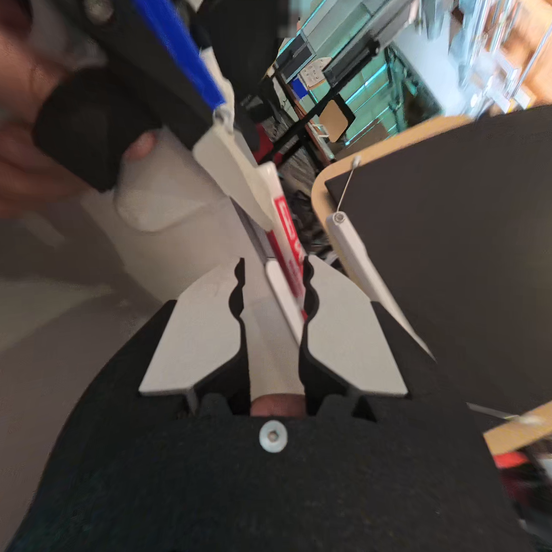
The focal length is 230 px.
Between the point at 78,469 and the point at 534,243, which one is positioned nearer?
the point at 78,469

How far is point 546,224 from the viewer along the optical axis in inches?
9.84

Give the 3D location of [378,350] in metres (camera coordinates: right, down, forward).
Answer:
(0.032, 0.023, 0.073)

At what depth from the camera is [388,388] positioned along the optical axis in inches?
2.47

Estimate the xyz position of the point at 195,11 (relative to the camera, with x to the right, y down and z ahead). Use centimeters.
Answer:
(-37.2, -122.0, 106.8)

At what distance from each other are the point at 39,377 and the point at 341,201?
279 millimetres

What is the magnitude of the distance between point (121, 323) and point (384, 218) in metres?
0.265

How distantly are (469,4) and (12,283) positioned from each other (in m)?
5.134

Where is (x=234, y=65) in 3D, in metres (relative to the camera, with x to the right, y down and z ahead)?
(-0.247, -1.250, 1.376)

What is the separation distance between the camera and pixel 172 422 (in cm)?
5.5

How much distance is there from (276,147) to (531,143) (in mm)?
819

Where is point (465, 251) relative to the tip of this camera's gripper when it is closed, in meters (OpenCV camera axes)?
(0.198, -0.016, 0.098)

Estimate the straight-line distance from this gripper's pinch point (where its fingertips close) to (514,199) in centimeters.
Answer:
29.7

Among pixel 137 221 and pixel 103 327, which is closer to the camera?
pixel 137 221

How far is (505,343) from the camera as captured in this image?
0.714 ft

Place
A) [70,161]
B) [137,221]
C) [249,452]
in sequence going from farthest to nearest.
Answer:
1. [137,221]
2. [70,161]
3. [249,452]

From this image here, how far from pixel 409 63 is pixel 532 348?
607.2 centimetres

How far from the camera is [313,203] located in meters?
0.282

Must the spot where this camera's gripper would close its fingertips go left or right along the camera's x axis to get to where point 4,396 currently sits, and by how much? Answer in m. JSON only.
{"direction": "left", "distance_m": 0.130}

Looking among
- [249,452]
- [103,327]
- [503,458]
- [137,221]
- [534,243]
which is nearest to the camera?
[249,452]

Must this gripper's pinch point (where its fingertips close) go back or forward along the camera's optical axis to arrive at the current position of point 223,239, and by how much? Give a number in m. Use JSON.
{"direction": "forward", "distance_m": 0.162}

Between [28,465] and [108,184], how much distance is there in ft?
0.437

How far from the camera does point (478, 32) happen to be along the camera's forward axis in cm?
304.6

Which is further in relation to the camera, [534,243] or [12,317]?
[534,243]

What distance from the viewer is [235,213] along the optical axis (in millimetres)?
363

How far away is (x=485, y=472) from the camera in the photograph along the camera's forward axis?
48 mm

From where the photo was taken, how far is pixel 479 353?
0.217m
